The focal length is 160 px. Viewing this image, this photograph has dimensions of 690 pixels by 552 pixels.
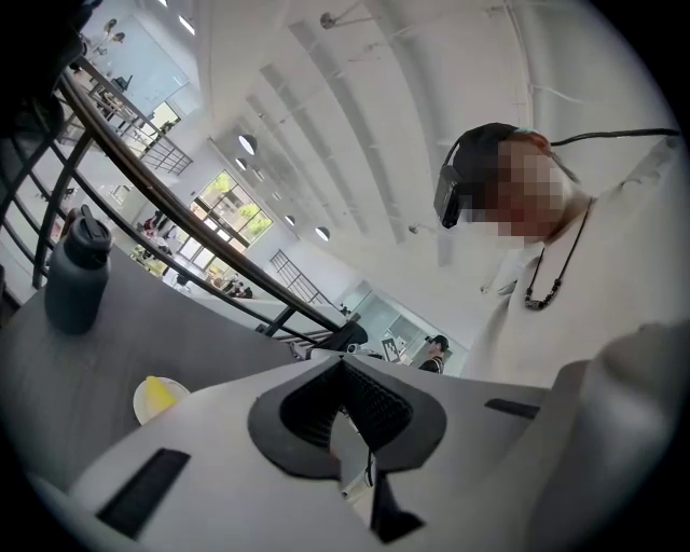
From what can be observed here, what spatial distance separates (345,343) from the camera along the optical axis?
1.153m

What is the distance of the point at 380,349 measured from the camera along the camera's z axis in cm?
29.6

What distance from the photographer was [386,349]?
0.297m
